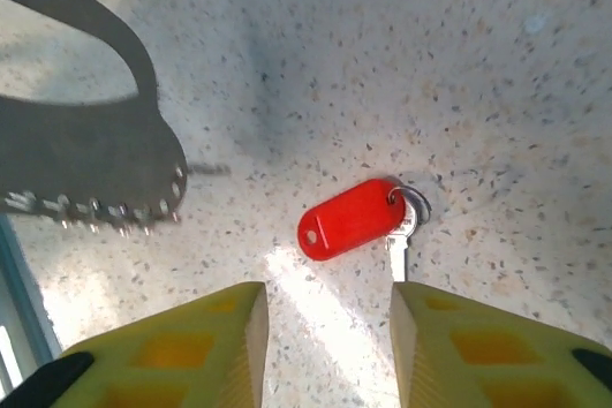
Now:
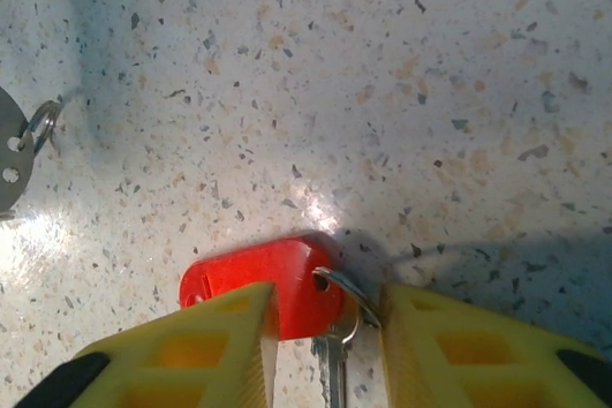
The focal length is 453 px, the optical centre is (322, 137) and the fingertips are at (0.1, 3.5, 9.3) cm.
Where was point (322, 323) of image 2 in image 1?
[391, 225]
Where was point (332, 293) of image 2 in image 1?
[396, 206]
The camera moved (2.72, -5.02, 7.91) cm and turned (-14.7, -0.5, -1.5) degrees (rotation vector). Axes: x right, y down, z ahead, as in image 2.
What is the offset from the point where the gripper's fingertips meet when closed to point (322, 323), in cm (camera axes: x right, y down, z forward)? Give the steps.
Same point in image 1: (391, 225)
Lens distortion: small
With the camera's turn undone = (391, 225) rotated by (14.7, 0.5, 1.5) degrees = (393, 109)
Parallax in y = 109 - 323 = -214 px
Pixels from centre = 109 - 137 = -28 px
Depth = (focal length · move down - pixels from centre · move ahead) / parallax = (453 · (-5.02) - (-28) · 7.91) / (-214) = (-2274.06 - (-221.48)) / (-214) = -2052.58 / (-214) = 9.6 cm
Right of the camera = (x - centre x) · depth / focal length = (322 - 322) · 9.6 / 453 = 0.0 cm
Down from the camera = (y - centre y) · depth / focal length = (323 - 137) · 9.6 / 453 = 3.9 cm
From the fingertips = (right, down, depth) - fingertips = (0.0, 3.9, 9.6) - (0.1, 3.5, 9.3) = (-0.1, 0.4, 0.3) cm
Between the fingers? yes
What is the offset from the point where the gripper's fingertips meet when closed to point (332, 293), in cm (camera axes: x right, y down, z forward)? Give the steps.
Same point in image 1: (396, 206)
Lens distortion: small
With the camera's turn undone = (396, 206) rotated by (14.7, 0.5, 1.5) degrees = (399, 91)
Parallax in y = 91 - 293 = -202 px
Pixels from centre = 91 - 137 = -46 px
Depth = (focal length · move down - pixels from centre · move ahead) / parallax = (453 · (-5.02) - (-46) · 7.91) / (-202) = (-2274.06 - (-363.86)) / (-202) = -1910.2 / (-202) = 9.5 cm
Right of the camera = (x - centre x) · depth / focal length = (332 - 322) · 9.5 / 453 = 0.2 cm
Down from the camera = (y - centre y) · depth / focal length = (293 - 137) · 9.5 / 453 = 3.3 cm
From the fingertips = (right, down, depth) - fingertips = (0.2, 3.3, 9.5) - (0.1, 3.5, 9.3) = (0.1, -0.2, 0.2) cm
Between the fingers? yes
